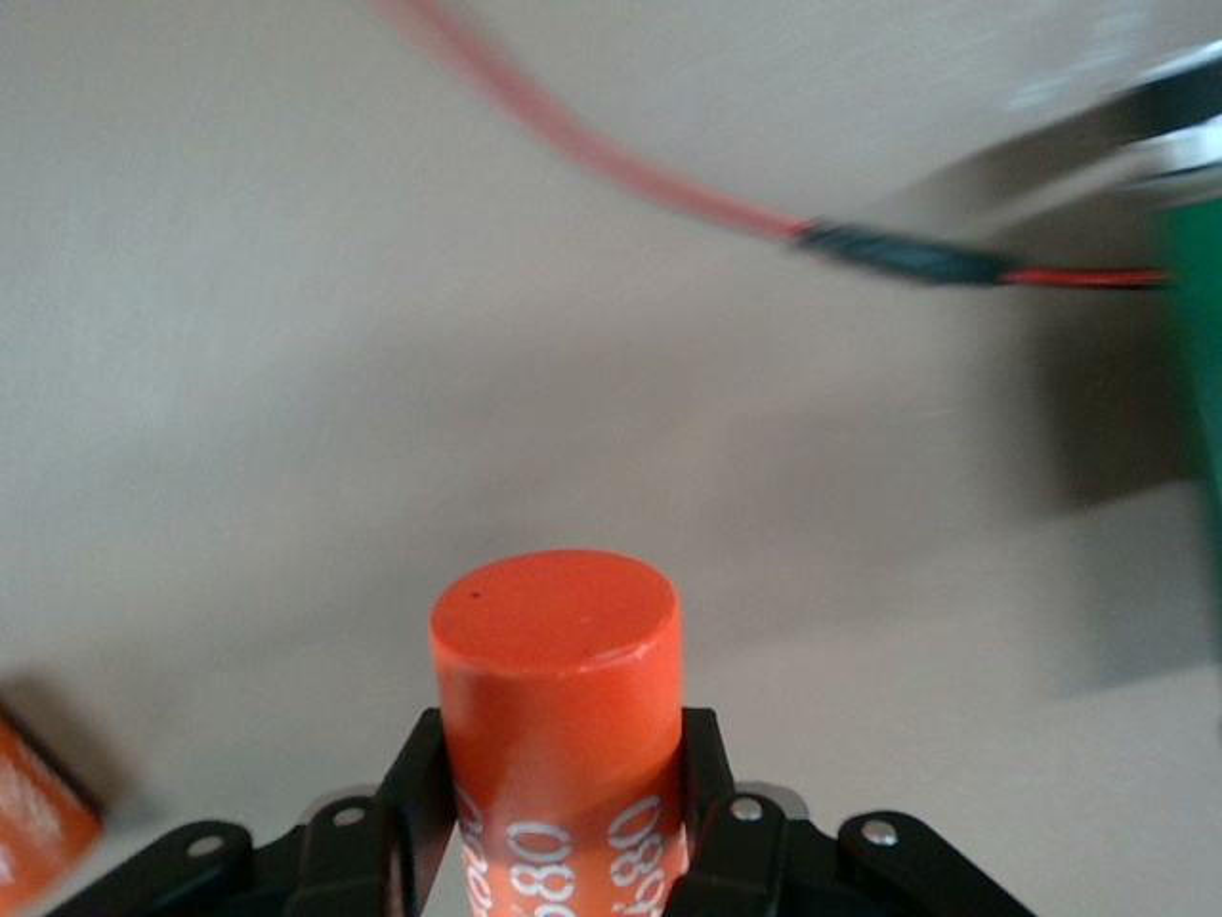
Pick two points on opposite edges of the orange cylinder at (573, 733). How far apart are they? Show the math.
Physical span ≈ 4.2 cm
Endpoints: (445, 736), (680, 732)
Span in the image = √((680 - 445)² + (736 - 732)²) = 235 px
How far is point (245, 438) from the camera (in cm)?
24.8
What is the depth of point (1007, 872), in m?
0.290
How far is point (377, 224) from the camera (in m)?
0.220
